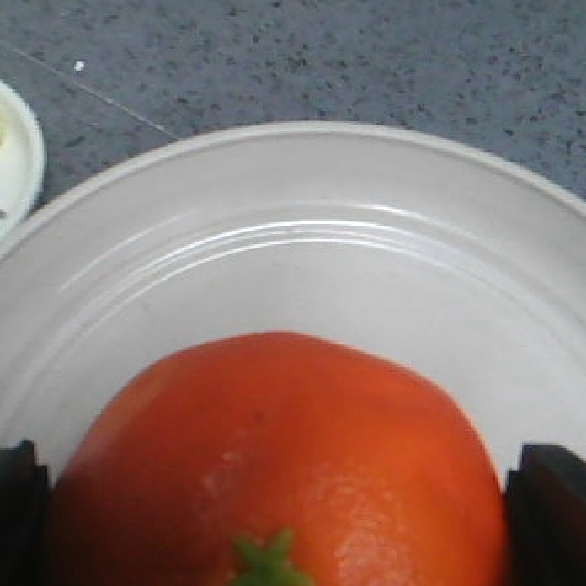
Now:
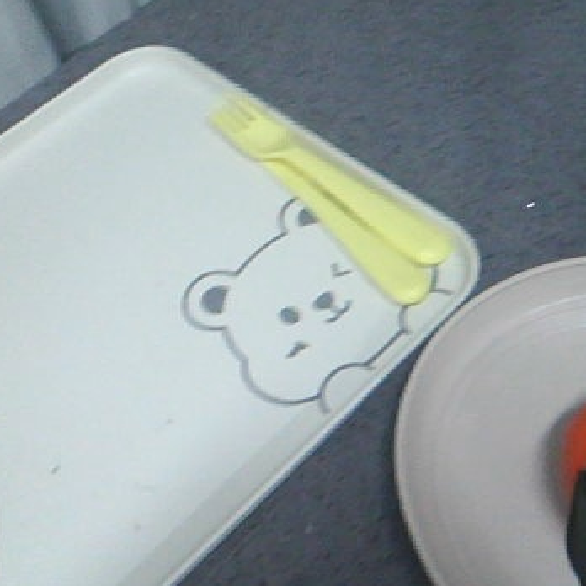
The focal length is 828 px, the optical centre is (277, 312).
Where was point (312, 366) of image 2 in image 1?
out of view
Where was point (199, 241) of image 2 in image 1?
out of view
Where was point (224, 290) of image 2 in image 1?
out of view
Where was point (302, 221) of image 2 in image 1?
out of view
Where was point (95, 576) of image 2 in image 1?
out of view
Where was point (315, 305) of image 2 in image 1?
out of view
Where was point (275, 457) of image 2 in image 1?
out of view
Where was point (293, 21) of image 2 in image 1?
out of view
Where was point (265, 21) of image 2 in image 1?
out of view
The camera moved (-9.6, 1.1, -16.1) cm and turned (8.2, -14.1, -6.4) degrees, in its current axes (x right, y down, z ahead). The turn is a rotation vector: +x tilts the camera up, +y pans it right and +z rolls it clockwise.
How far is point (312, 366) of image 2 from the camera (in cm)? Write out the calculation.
Match in image 1: out of view, so can't triangulate
Depth by eye ~ 37.6 cm
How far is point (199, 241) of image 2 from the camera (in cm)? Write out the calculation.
Match in image 1: out of view, so can't triangulate
Depth by eye ~ 42.1 cm
